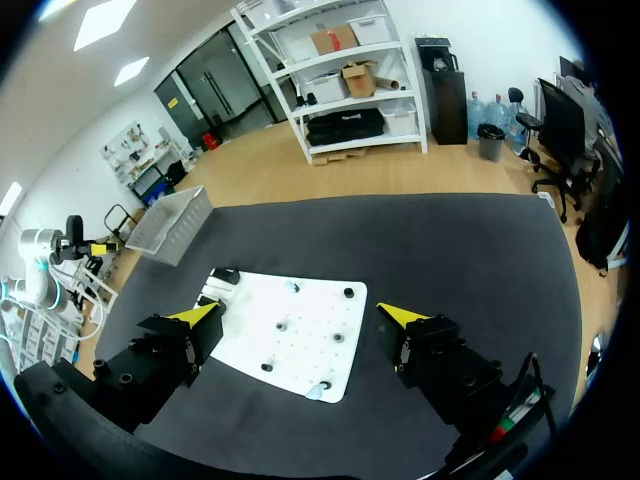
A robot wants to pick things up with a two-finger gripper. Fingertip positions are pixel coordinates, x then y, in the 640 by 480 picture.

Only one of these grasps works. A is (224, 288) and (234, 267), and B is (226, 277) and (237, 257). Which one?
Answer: A

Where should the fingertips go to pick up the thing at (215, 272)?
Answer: [[224, 294], [243, 260]]

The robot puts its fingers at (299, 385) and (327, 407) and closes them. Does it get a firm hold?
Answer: Yes

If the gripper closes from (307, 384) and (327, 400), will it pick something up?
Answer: Yes

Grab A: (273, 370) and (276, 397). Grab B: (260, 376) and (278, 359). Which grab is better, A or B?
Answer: B

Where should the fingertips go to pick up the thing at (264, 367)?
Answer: [[266, 379], [271, 357]]

